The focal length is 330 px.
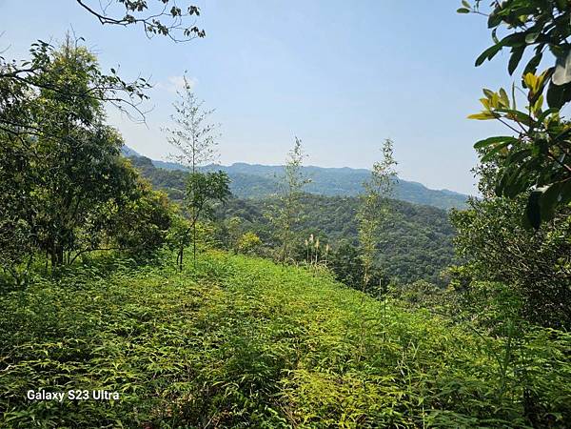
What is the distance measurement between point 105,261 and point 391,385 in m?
6.73

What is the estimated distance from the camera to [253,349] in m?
2.94

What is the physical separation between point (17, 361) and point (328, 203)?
43.0 metres

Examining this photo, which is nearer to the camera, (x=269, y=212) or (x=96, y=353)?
(x=96, y=353)

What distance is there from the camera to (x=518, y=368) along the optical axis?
6.97 ft

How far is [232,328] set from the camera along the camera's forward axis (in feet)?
11.9

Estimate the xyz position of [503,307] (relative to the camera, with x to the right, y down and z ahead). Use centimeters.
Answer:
(147, 62, 224)

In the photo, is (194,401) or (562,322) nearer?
(194,401)

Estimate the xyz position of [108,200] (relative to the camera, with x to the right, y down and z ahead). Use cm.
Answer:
(-411, -32, 773)

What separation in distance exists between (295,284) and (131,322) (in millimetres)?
3870

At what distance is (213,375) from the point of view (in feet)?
8.75

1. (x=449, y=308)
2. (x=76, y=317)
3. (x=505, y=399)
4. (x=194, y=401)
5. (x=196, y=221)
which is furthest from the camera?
(x=196, y=221)

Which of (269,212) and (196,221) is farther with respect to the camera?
(269,212)

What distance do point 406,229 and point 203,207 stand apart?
3564cm

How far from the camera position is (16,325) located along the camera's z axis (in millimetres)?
3199

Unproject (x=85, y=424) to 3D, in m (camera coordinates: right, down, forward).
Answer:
(-1.27, 1.33, 2.10)

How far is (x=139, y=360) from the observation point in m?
2.86

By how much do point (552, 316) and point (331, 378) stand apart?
338 cm

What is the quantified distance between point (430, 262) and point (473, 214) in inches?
865

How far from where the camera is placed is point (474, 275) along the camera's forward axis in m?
6.48

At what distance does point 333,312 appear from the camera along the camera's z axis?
4.73 meters

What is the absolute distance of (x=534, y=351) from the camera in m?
2.24

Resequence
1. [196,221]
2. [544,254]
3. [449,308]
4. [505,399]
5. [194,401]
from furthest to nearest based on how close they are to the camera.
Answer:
[196,221], [449,308], [544,254], [194,401], [505,399]
